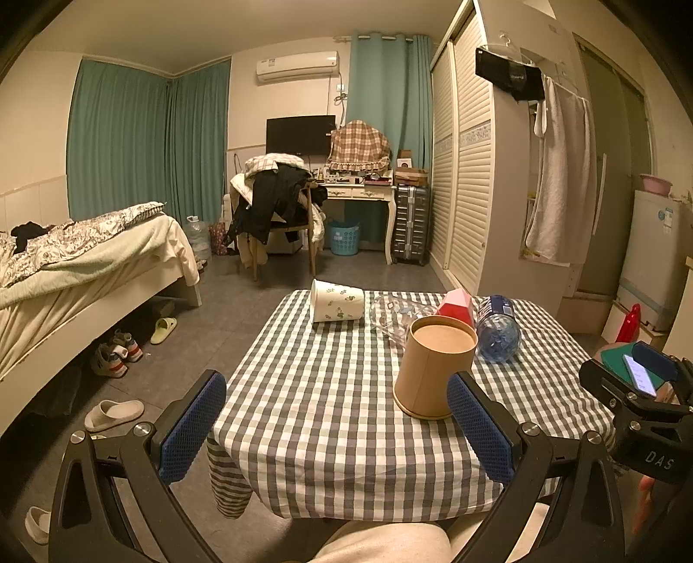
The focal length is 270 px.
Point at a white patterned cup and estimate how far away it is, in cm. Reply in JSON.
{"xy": [333, 302], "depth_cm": 40.2}
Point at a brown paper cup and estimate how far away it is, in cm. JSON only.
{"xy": [441, 344], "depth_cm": 23.9}
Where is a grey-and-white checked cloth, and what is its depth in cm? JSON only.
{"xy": [311, 431], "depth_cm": 23.8}
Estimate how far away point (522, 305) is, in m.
0.476
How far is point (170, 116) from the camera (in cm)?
228.4
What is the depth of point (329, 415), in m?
0.258
